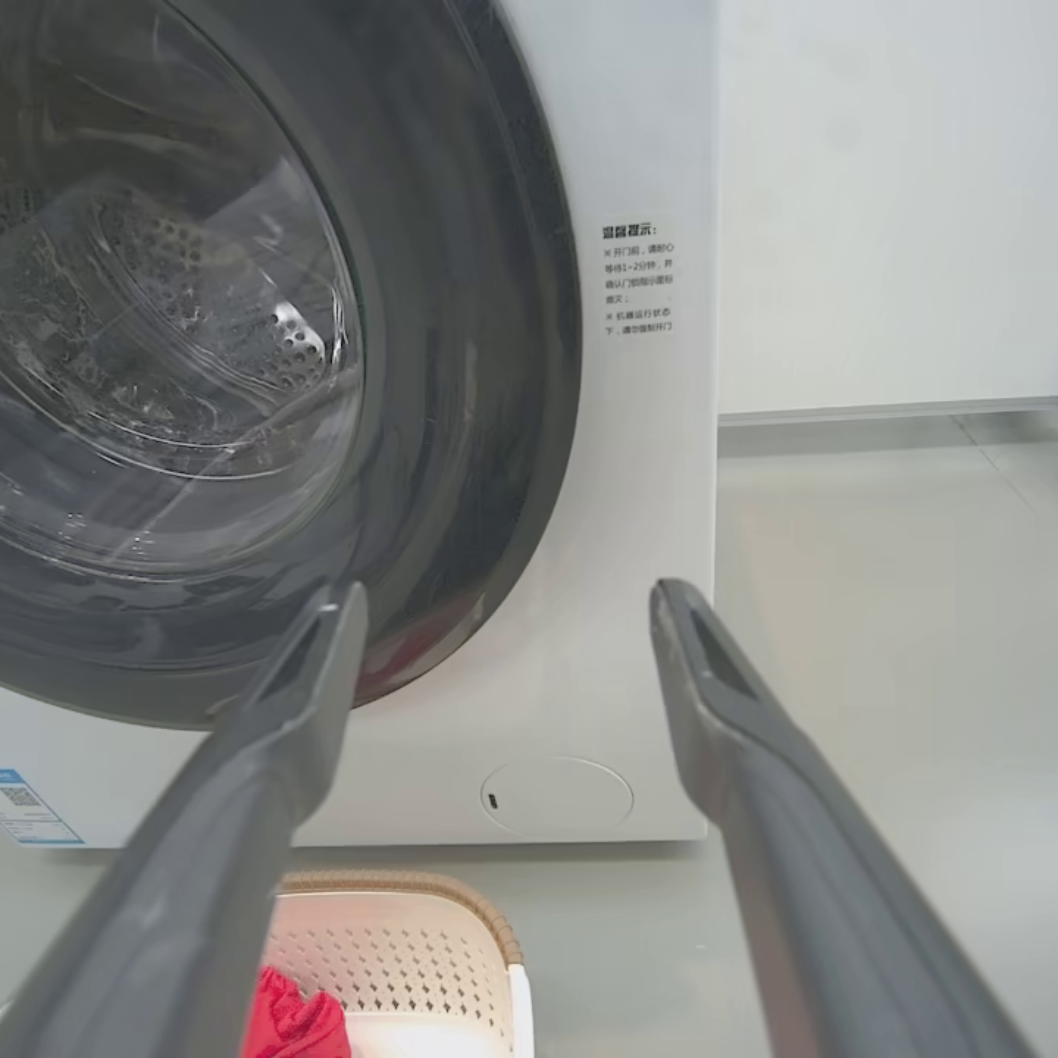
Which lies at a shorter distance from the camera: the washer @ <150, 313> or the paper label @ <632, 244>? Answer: the paper label
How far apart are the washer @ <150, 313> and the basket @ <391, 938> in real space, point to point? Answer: 39.5 centimetres
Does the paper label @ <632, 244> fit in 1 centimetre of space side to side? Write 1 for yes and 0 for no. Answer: 0
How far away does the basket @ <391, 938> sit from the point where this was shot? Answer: 46.2 centimetres
